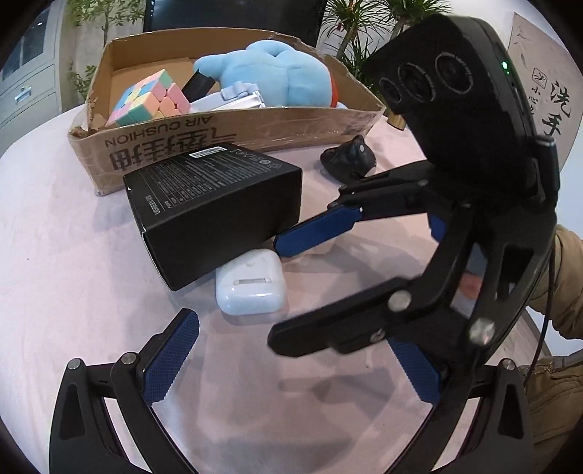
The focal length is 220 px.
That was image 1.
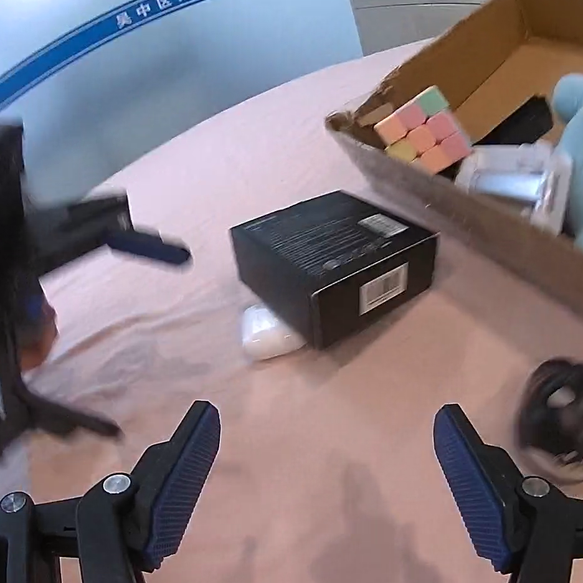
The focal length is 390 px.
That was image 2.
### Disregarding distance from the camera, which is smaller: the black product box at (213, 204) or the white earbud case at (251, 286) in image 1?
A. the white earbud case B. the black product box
A. the white earbud case

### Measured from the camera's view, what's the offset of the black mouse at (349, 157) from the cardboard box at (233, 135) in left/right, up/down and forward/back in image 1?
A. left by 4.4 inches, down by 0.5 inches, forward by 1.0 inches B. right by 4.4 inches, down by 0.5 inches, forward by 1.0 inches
B. right by 4.4 inches, down by 0.5 inches, forward by 1.0 inches

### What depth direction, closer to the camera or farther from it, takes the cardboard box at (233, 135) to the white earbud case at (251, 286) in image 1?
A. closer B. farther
A. closer

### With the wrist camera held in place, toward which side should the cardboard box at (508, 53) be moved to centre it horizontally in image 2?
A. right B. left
B. left

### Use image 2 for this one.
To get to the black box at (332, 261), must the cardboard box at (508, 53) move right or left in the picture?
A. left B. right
A. left

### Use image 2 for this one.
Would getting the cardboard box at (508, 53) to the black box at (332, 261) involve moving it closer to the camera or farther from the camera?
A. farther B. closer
B. closer

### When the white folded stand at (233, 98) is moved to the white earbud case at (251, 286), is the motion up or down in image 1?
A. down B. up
A. down

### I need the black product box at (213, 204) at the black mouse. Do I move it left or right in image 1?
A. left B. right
B. right

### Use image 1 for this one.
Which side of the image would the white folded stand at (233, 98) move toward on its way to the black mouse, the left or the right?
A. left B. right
B. right

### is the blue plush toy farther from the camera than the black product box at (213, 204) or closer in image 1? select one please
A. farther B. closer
A. farther

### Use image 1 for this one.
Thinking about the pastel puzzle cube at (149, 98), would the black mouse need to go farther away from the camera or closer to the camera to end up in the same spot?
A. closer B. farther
A. closer

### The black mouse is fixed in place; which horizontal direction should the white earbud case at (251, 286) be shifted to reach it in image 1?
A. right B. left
A. right

